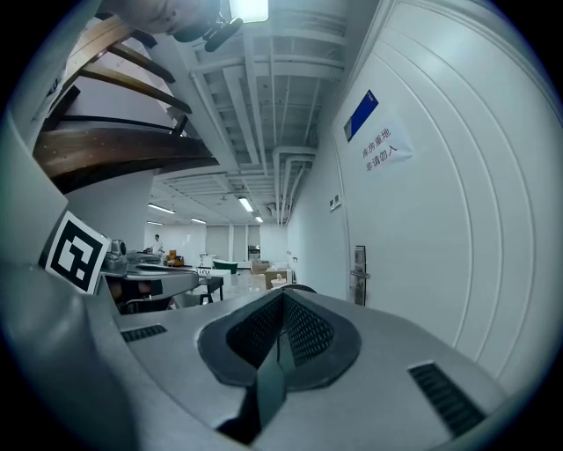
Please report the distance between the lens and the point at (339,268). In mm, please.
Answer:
Roughly 979 millimetres.
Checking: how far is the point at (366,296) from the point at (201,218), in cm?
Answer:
Somewhere around 512.0 centimetres.
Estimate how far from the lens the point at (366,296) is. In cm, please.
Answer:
The camera is 53.7 centimetres from the point at (366,296).
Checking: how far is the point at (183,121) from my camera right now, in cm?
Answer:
It's 204.9 centimetres away.
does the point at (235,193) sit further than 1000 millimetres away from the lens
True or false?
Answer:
true
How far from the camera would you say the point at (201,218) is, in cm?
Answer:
About 433.6 centimetres.
